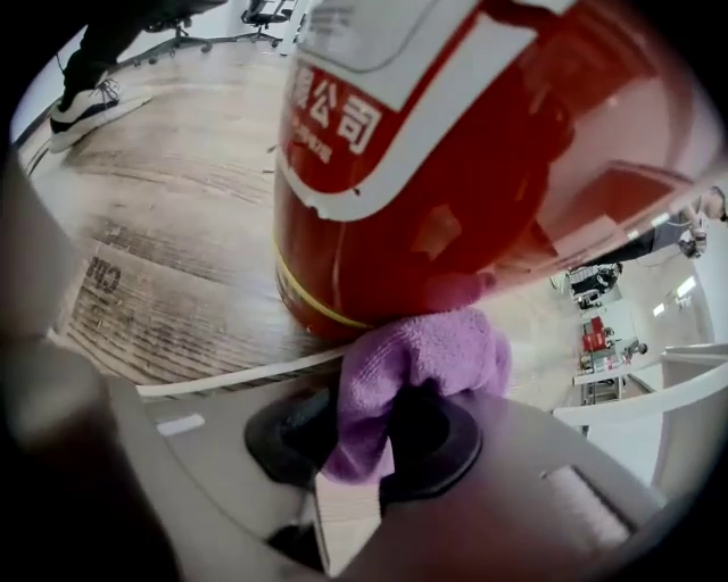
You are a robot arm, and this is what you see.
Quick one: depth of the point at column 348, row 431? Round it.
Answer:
It's roughly 8 centimetres from the lens.
